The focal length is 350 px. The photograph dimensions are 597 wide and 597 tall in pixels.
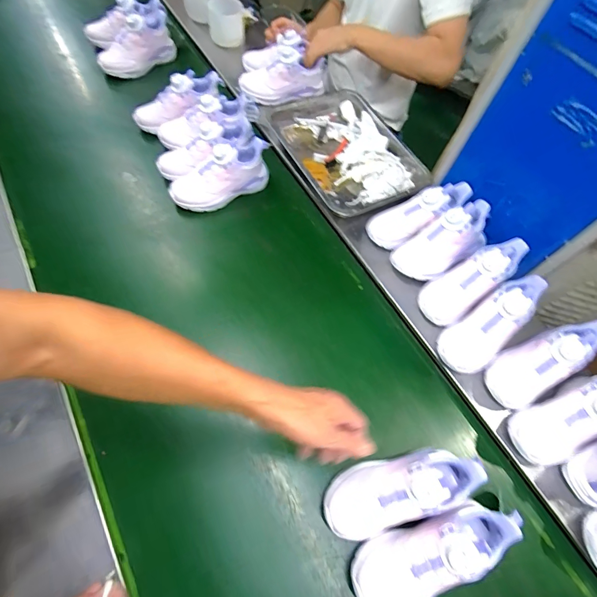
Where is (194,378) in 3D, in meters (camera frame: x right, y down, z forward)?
(-0.100, 0.077, 0.337)

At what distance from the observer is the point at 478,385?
2.004ft

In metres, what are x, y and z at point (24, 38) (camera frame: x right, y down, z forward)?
(-0.926, -0.877, 1.183)

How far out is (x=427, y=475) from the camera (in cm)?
47.4

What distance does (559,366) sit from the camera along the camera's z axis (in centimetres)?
55.7

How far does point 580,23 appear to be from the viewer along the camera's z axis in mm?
453

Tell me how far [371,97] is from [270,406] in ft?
3.288

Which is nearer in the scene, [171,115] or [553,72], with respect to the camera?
[553,72]

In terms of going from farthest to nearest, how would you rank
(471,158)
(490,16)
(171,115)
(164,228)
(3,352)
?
(490,16)
(171,115)
(164,228)
(471,158)
(3,352)

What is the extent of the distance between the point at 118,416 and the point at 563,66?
84.3cm

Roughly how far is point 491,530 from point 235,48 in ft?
4.280

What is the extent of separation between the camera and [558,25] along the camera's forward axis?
472 mm

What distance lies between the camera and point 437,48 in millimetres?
766

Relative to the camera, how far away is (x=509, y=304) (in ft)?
1.918

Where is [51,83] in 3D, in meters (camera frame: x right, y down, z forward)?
(-0.734, -0.641, 1.044)

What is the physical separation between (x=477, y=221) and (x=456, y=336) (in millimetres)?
233

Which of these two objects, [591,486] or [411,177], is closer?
[591,486]

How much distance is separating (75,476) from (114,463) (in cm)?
5.3

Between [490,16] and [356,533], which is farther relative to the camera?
[490,16]

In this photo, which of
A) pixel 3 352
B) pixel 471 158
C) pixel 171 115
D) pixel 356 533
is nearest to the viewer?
pixel 3 352

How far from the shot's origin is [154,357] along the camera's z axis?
12.67 inches

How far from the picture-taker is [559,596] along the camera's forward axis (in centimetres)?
53.9

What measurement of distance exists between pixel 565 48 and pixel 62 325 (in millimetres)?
688
